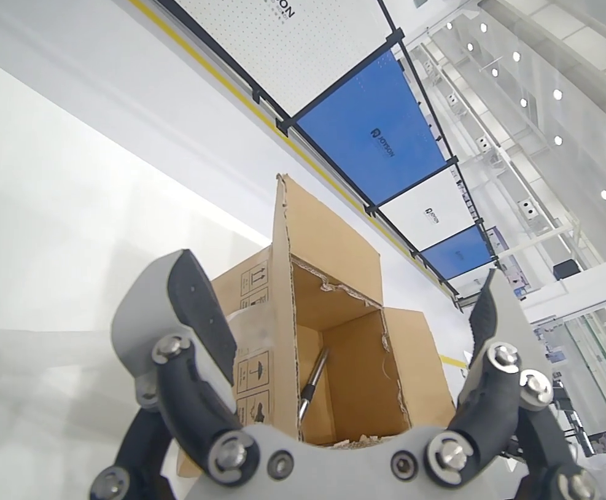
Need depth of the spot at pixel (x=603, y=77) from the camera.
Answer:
The spot at pixel (x=603, y=77) sits 371.5 cm from the camera.
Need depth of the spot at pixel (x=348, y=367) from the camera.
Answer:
The spot at pixel (x=348, y=367) sits 55.4 cm from the camera.
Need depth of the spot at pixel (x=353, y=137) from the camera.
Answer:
The spot at pixel (x=353, y=137) sits 268.3 cm from the camera.
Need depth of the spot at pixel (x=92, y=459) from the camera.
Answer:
The spot at pixel (x=92, y=459) sits 28.3 cm from the camera.
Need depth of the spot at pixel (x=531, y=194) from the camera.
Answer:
The spot at pixel (x=531, y=194) sits 520.8 cm from the camera.
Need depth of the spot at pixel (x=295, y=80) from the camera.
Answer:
The spot at pixel (x=295, y=80) sits 227.0 cm from the camera.
